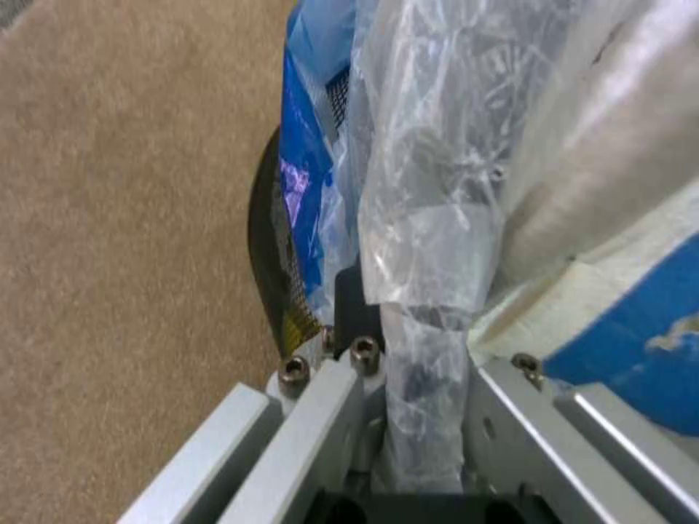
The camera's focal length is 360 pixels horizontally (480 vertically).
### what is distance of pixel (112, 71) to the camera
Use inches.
About 15.4 inches.

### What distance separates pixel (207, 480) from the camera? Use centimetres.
Maybe 6.4 centimetres.

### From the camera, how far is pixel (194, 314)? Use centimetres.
35.8 centimetres.

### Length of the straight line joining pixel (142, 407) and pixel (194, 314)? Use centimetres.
7.8 centimetres or so.

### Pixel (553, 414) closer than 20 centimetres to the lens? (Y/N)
Y

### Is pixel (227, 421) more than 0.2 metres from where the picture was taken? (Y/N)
N

